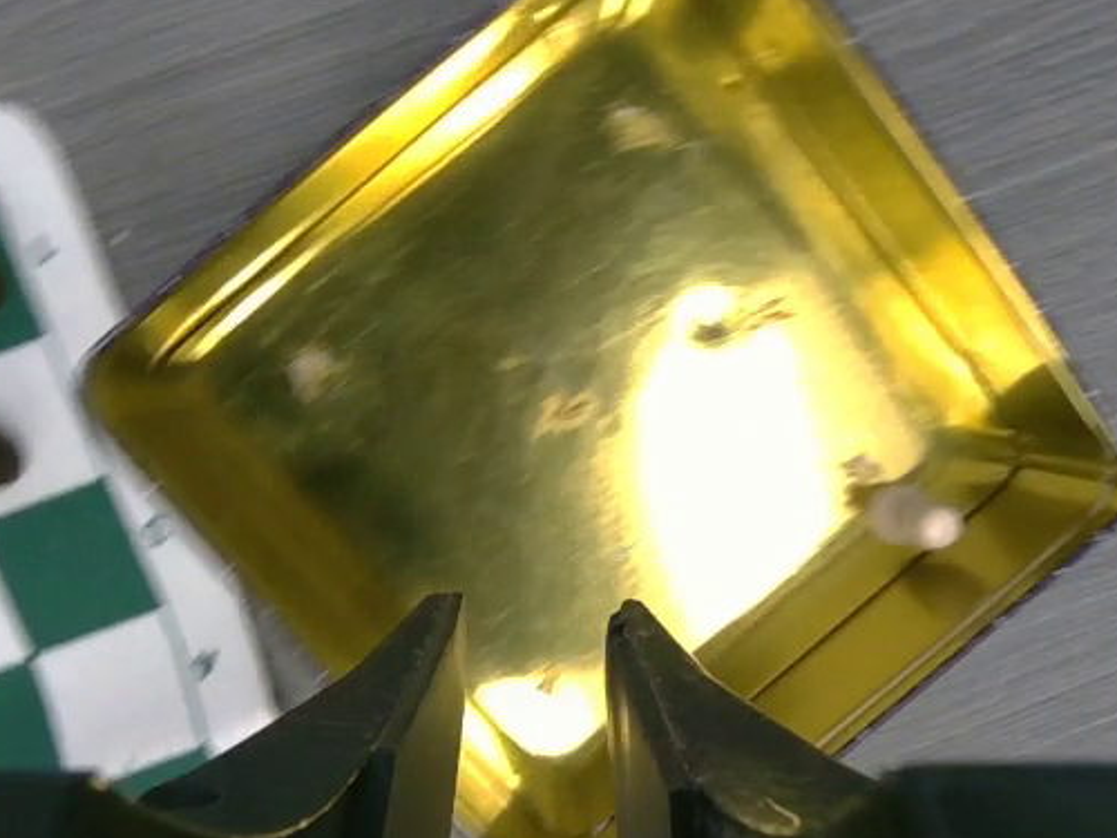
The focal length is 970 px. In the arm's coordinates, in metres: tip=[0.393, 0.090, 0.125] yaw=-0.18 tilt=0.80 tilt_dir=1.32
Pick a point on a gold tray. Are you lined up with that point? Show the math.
Gold tray: pixel (508, 291)
Spot straight below the gripper: (507, 539)
Gap right in the image ≈ 0.001 m
Gap up in the image ≈ 0.063 m
Image right, in the arm's axes = (cos(yaw), sin(yaw)) = (cos(-0.18), sin(-0.18)) = (0.984, -0.179)
Image up, in the arm's axes = (-sin(yaw), cos(yaw)) = (0.179, 0.984)
Move = gap right · image right + gap up · image up = 0.001 · (0.984, -0.179) + 0.063 · (0.179, 0.984) = (0.012, 0.062) m
New position = tip + move = (0.393, 0.090) + (0.012, 0.062) = (0.405, 0.152) m
Distance to move = √(0.012² + 0.062²) = 0.063 m
Lined up (within 0.02 m)? 0.063 ≥ 0.02, so no
